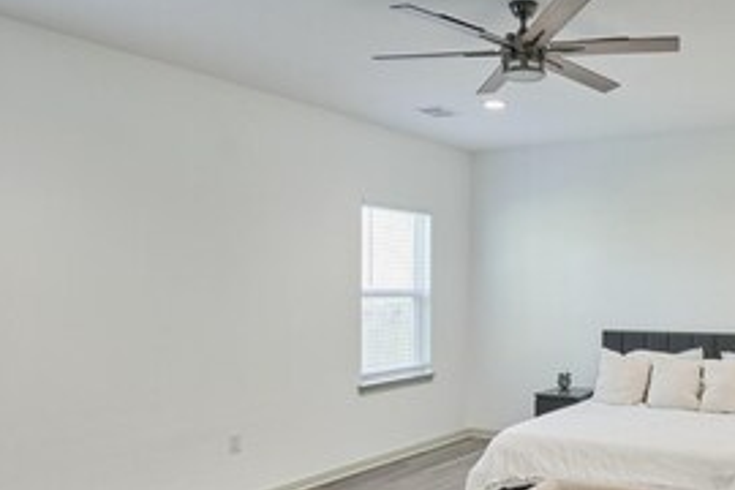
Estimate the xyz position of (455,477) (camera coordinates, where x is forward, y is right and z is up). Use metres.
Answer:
(5.59, 0.68, -1.77)

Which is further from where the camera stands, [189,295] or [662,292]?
[662,292]

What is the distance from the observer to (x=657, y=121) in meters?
5.47

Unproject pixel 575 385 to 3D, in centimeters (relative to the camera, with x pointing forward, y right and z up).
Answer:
(640, 186, -125)

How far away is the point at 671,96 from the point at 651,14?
1.55m

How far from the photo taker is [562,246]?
21.5ft

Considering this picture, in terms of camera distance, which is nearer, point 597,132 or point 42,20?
point 42,20

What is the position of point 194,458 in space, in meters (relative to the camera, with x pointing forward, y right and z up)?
(4.91, -0.98, -1.31)

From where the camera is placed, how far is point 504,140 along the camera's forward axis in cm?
654

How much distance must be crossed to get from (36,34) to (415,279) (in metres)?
3.40

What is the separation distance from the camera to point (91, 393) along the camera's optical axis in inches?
176

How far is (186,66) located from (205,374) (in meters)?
1.84

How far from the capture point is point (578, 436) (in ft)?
13.5

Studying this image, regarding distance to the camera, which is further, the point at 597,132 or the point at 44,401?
the point at 597,132

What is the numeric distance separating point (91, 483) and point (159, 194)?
5.33 ft

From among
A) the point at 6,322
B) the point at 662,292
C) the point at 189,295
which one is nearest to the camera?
the point at 6,322

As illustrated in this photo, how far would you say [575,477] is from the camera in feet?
13.0

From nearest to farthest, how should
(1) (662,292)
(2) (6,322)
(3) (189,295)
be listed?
(2) (6,322), (3) (189,295), (1) (662,292)

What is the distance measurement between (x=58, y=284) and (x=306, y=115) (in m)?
2.04

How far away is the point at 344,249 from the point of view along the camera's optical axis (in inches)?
233

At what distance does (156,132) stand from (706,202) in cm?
397

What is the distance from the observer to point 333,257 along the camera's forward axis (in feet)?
19.1

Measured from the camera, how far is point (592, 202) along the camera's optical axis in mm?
6374
